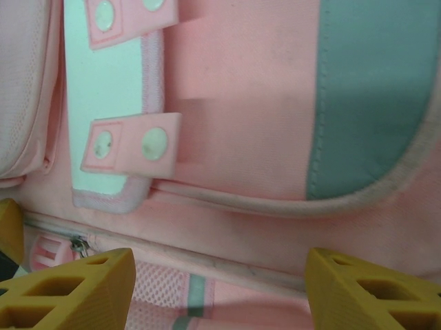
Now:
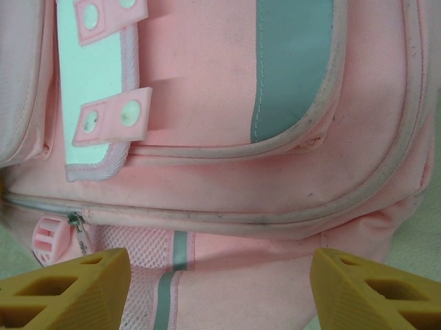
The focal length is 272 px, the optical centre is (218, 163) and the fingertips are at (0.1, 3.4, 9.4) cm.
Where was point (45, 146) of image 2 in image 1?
[46, 159]
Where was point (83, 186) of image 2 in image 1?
[90, 211]
